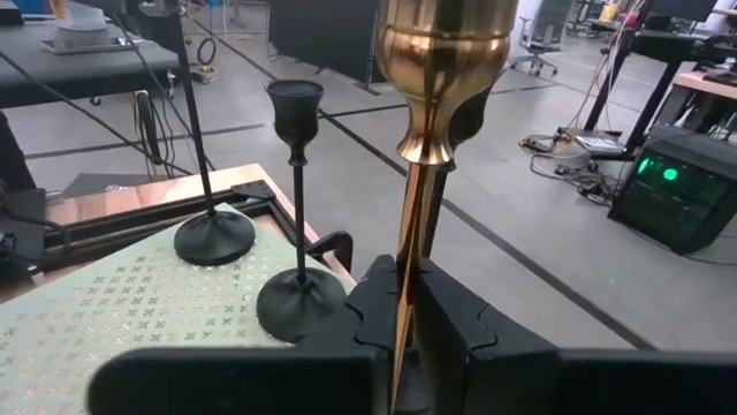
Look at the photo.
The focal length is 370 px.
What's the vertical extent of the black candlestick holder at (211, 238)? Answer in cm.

2.5 cm

